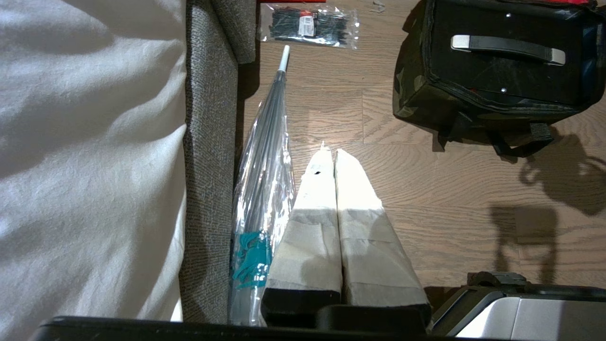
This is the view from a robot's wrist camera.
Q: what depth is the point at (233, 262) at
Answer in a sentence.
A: From the lens, the point at (233, 262) is about 54.0 centimeters away.
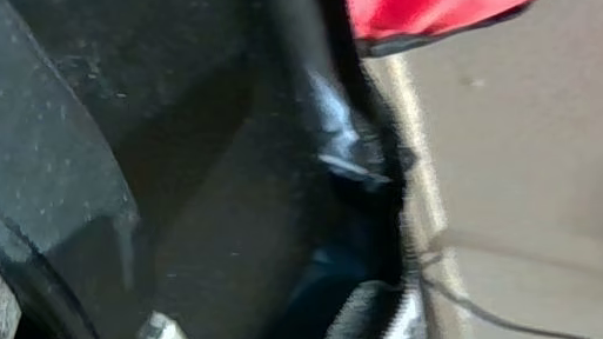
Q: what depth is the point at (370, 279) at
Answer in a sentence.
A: From the lens, the point at (370, 279) is about 22.7 centimeters away.
